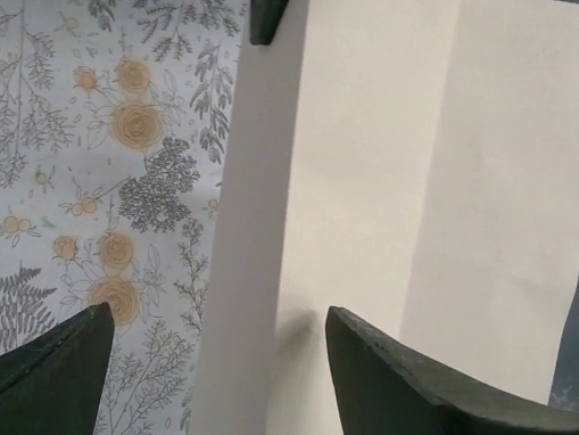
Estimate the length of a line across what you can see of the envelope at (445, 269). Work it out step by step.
Physical size ~ 13.6 cm
Opposite edges: (216, 226), (572, 294)
Size in the image = sqrt((572 - 216)**2 + (294 - 226)**2) = 362 px
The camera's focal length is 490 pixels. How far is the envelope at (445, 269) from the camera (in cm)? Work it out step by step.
Distance from the camera = focal length * physical size / size in the image = 490 * 13.6 / 362 = 18.4 cm
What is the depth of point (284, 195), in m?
0.15
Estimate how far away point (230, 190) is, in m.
0.19
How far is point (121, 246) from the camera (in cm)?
39.6
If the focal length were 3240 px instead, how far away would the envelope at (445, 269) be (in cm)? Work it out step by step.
Distance from the camera = focal length * physical size / size in the image = 3240 * 13.6 / 362 = 121.7 cm
